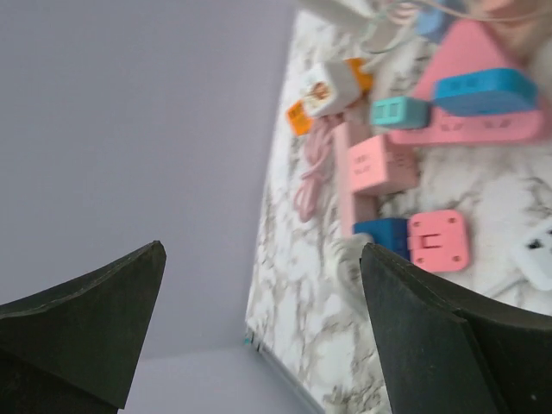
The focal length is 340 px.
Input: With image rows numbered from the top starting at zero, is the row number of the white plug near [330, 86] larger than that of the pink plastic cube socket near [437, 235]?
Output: no
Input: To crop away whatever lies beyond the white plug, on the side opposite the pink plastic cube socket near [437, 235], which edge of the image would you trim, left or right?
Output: left
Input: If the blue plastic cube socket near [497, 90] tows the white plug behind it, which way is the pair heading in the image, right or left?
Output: right
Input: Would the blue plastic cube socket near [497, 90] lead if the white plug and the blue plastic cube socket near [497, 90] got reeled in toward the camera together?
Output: yes
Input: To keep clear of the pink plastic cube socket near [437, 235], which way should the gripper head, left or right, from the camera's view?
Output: left
